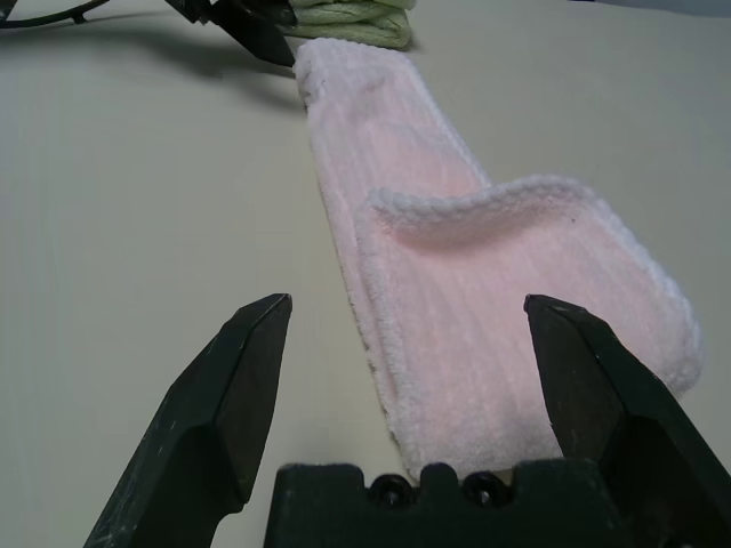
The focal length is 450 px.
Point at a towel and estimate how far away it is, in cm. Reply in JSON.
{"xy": [446, 250], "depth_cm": 21.0}
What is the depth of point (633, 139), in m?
0.43
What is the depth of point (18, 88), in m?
0.28
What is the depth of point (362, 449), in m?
0.17
